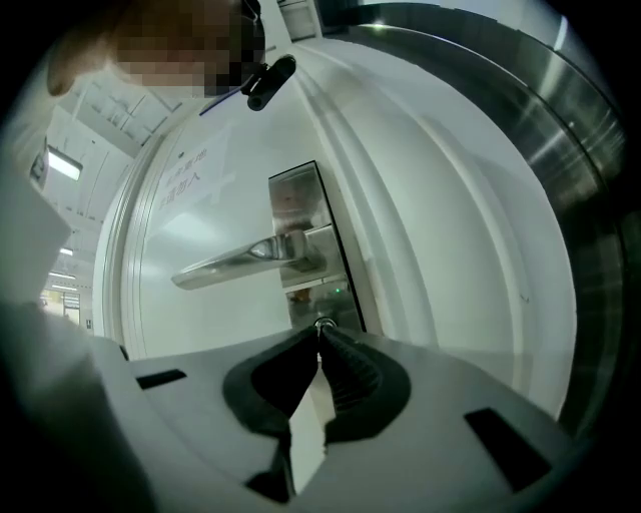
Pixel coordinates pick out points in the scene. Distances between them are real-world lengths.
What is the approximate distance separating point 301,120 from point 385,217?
0.809ft

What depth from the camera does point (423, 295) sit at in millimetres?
96

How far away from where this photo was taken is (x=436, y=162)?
0.325 feet

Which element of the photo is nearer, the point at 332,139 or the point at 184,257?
the point at 332,139

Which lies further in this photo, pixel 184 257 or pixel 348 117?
pixel 184 257

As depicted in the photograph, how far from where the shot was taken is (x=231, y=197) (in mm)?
208

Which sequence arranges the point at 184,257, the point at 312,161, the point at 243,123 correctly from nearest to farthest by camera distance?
the point at 312,161 < the point at 184,257 < the point at 243,123

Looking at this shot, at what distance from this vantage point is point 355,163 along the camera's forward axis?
133mm

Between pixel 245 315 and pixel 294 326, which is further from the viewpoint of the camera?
pixel 245 315

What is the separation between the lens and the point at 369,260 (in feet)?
0.393

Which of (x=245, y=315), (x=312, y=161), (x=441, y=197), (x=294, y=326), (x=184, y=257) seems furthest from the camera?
(x=184, y=257)

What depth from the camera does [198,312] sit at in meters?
0.182

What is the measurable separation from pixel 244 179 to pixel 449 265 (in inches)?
10.85

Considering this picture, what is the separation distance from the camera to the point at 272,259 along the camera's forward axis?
9.7 cm

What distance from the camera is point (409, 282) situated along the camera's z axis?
0.101 metres

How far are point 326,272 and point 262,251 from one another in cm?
6.4

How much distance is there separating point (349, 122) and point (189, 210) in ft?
1.012

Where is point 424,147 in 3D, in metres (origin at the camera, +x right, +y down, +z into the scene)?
(0.093, -0.097, 0.104)

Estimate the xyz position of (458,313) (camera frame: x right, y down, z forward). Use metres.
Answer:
(0.097, 0.041, 0.082)

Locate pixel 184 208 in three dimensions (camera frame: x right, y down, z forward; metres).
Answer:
(-0.278, -0.095, 0.238)

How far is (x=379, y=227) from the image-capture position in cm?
11.6

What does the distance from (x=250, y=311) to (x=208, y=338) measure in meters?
0.094

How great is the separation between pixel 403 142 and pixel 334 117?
0.102 m
